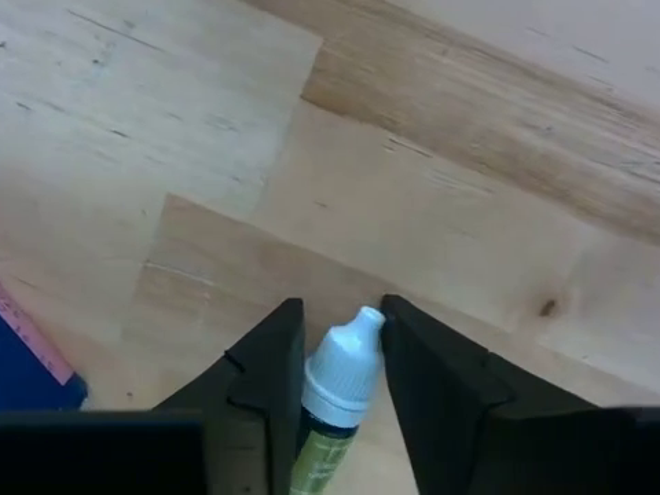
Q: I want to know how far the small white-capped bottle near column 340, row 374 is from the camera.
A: about 9.7 centimeters
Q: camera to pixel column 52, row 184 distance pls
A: about 9.8 centimeters
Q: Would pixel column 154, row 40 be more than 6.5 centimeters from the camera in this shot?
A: yes
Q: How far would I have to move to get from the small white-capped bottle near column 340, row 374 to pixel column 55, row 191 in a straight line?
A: about 7.6 centimeters
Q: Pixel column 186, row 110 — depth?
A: about 9.3 centimeters
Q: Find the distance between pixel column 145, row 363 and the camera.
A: about 11.2 centimeters
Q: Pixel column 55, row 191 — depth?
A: about 9.8 centimeters
